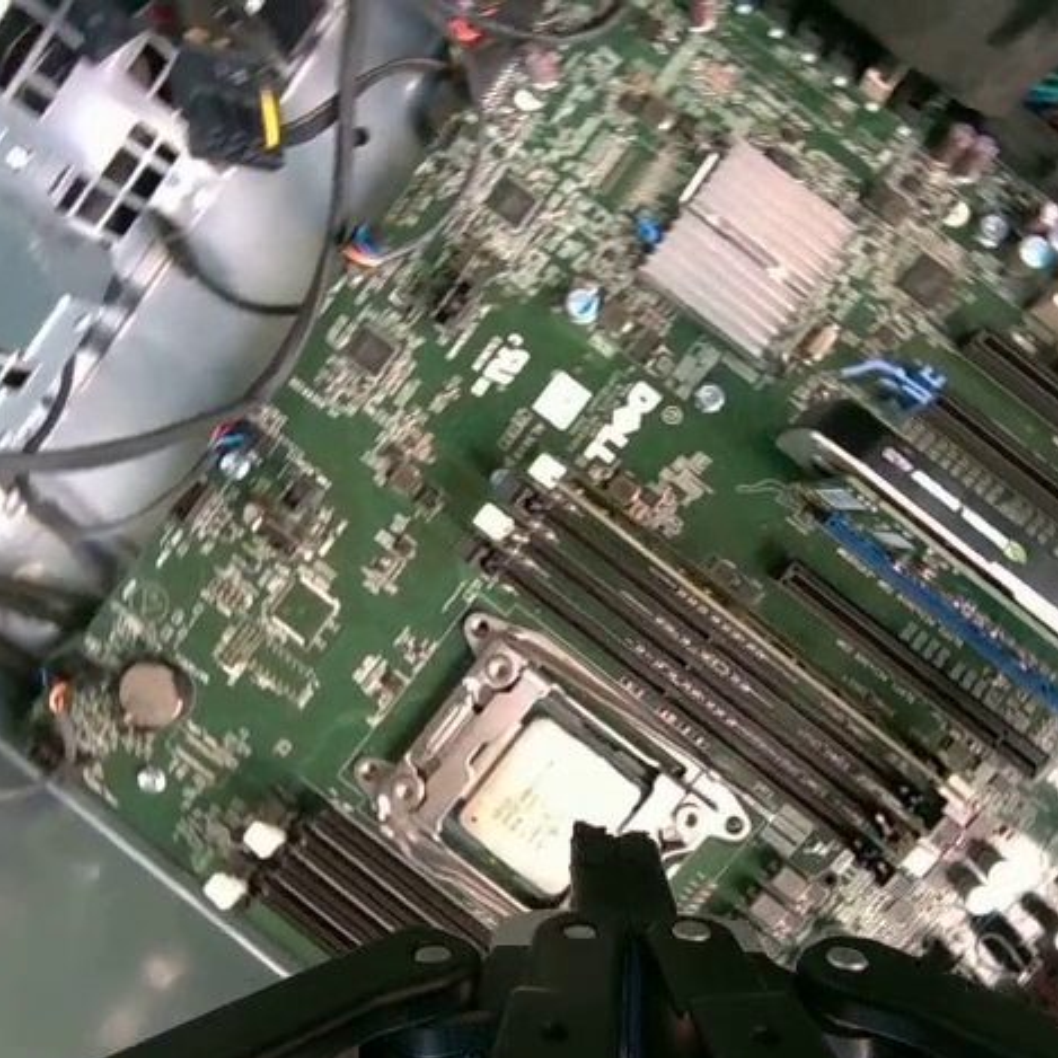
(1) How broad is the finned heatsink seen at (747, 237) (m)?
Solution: 0.044 metres, roughly.
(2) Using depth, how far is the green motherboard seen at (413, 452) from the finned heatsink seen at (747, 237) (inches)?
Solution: About 4.5 inches, straight-line.
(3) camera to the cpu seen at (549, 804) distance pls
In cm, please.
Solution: Maybe 26.4 centimetres.
